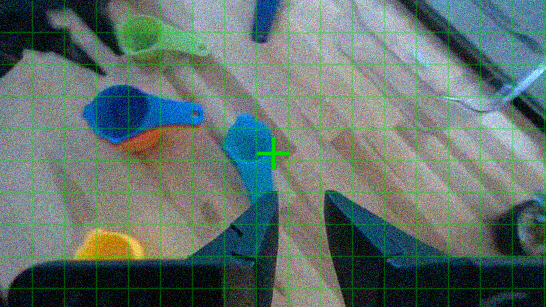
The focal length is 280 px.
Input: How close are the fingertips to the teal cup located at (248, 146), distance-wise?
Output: 289 mm.
